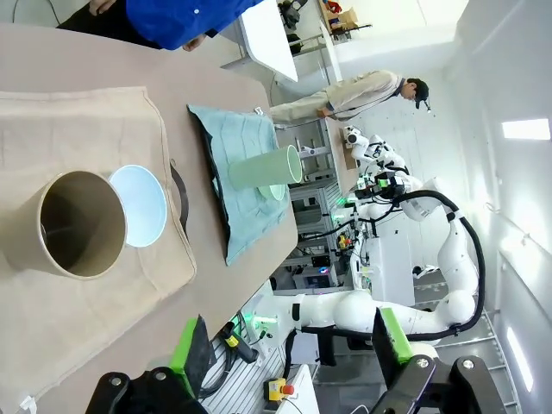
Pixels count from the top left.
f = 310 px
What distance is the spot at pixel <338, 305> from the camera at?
36.1 inches
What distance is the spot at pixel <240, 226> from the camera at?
29.4 inches
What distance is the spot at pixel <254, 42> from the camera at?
43.9 inches
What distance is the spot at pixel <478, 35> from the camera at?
123.7 inches
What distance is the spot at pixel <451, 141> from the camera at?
180.4 inches
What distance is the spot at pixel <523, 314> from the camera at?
117.5 inches
